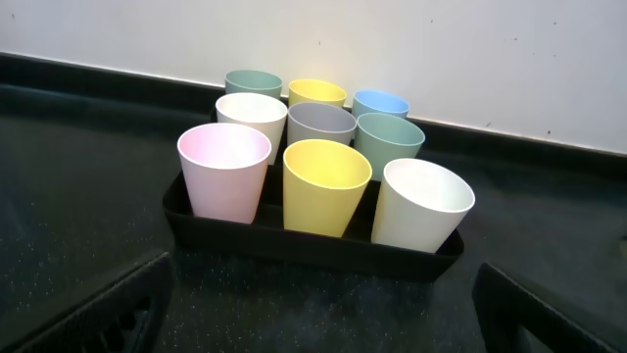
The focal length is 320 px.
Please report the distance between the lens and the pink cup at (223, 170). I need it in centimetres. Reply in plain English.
In camera coordinates, the pink cup at (223, 170) has a depth of 24.9 centimetres.
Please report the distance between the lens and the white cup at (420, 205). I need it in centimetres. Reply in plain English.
In camera coordinates, the white cup at (420, 205) has a depth of 24.6 centimetres.
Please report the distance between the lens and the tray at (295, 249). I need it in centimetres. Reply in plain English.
In camera coordinates, the tray at (295, 249) has a depth of 28.1 centimetres.
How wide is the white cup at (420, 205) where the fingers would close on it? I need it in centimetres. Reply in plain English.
The breadth of the white cup at (420, 205) is about 7.0 centimetres.
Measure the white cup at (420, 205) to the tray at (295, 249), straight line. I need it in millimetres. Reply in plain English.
The straight-line distance between the white cup at (420, 205) and the tray at (295, 249) is 113 millimetres.
